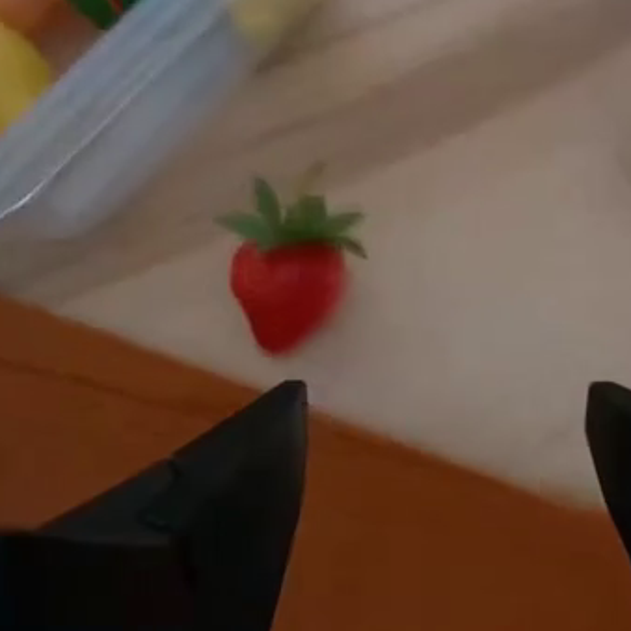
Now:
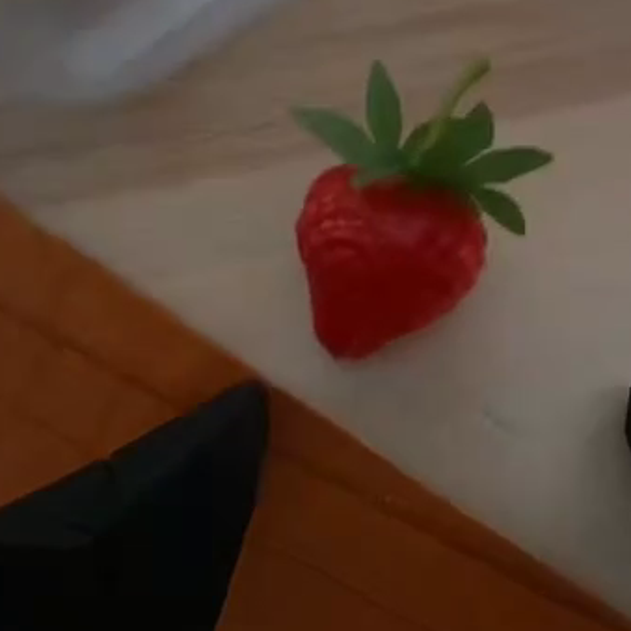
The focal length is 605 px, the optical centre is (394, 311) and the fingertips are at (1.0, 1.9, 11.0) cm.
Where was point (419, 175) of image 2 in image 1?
[296, 238]
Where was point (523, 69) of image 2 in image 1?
[362, 145]
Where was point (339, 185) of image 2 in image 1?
[250, 254]
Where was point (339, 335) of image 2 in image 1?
[271, 342]
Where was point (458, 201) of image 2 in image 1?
[323, 247]
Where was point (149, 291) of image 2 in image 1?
[148, 343]
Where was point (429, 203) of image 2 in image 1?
[304, 253]
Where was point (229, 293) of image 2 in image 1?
[199, 333]
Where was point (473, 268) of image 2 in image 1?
[340, 285]
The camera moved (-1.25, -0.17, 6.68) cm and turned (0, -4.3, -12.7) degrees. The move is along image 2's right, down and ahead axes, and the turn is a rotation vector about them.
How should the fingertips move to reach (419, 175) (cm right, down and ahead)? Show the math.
Same point in image 1: (296, 238)
Lens distortion: small
Without the rotation = (296, 238) rotated by (0, 4.3, 12.7) degrees = (360, 224)
Disparity in x = 360 − 419 = -59 px
Pixels from centre = 360 − 394 = -34 px
Depth = (focal length × move right − pixels from centre × move ahead) / disparity = (605 × (-1.25) − (-34) × 6.68) / (-59) = (-756.25 − (-227.12)) / (-59) = -529.13 / (-59) = 9.0 cm
Right of the camera = (x − centre x) × depth / focal length = (419 − 394) × 9.0 / 605 = 0.4 cm
Down from the camera = (y − centre y) × depth / focal length = (175 − 311) × 9.0 / 605 = -2.0 cm
From the fingertips = (right, down, depth) − fingertips = (0.4, -2.0, 9.0) − (1.0, 1.9, 11.0) = (-0.6, -3.9, -2.0) cm
Between the fingers? no
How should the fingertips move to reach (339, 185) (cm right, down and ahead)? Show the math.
Same point in image 1: (250, 254)
Lens distortion: small
Without the rotation = (250, 254) rotated by (0, 4.3, 12.7) degrees = (313, 230)
Disparity in y = 230 − 185 = 45 px
Pixels from centre = 230 − 311 = -81 px
Depth = (focal length × move down − pixels from centre × move ahead) / disparity = (605 × (-0.17) − (-81) × 6.68) / 45 = (-102.85 − (-541.08)) / 45 = 438.23 / 45 = 9.7 cm
Right of the camera = (x − centre x) × depth / focal length = (339 − 394) × 9.7 / 605 = -0.9 cm
Down from the camera = (y − centre y) × depth / focal length = (185 − 311) × 9.7 / 605 = -2.0 cm
From the fingertips = (right, down, depth) − fingertips = (-0.9, -2.0, 9.7) − (1.0, 1.9, 11.0) = (-1.9, -3.9, -1.3) cm
Between the fingers? no
